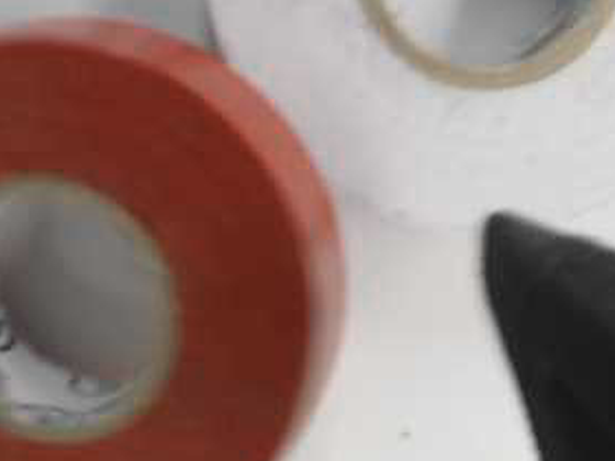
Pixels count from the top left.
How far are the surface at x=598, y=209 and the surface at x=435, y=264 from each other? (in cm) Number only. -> 2.6
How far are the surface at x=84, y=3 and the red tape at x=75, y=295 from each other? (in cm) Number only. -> 4.5
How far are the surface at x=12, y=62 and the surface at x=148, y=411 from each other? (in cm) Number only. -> 4.7
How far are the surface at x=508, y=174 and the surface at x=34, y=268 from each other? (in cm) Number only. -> 7.3
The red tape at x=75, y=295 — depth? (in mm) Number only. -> 214
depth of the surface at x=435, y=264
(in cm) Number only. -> 21.5
